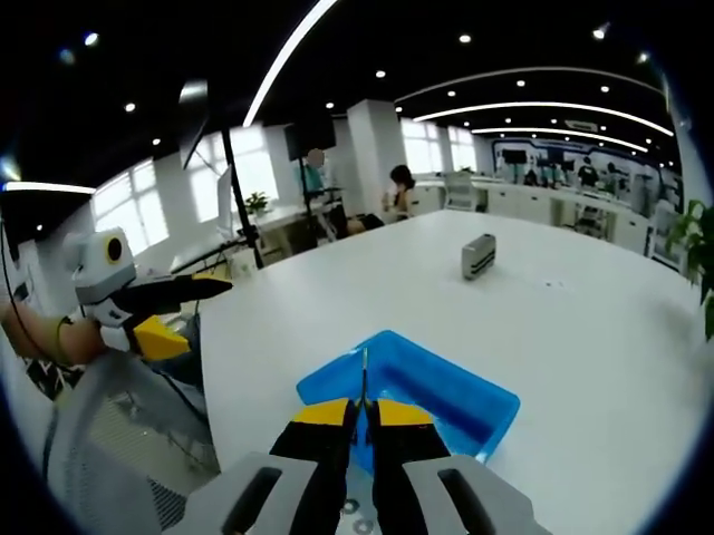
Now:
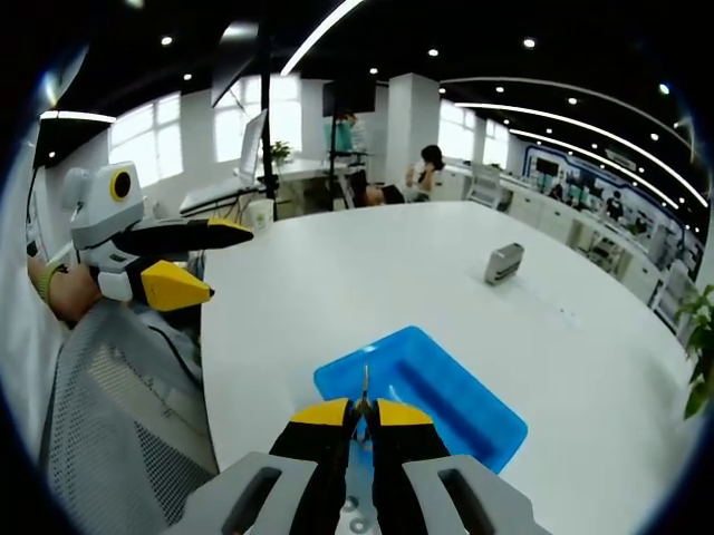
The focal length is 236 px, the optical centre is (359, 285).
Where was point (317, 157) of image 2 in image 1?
[294, 202]
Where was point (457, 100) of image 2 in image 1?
[415, 115]
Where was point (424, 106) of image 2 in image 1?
[385, 129]
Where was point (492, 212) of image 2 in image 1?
[468, 214]
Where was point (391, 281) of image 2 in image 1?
[370, 299]
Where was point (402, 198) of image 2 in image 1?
[381, 224]
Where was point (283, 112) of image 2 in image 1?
[252, 163]
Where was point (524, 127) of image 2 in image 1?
[485, 124]
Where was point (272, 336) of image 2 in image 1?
[265, 367]
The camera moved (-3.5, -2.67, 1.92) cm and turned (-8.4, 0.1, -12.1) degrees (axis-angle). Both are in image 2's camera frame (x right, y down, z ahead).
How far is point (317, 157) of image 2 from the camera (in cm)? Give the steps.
In image 1: (294, 202)
Lens distortion: too large to triangulate
Depth: about 382.2 cm
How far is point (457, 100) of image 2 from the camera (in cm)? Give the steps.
In image 1: (415, 115)
Lens distortion: too large to triangulate
Depth: about 382.8 cm
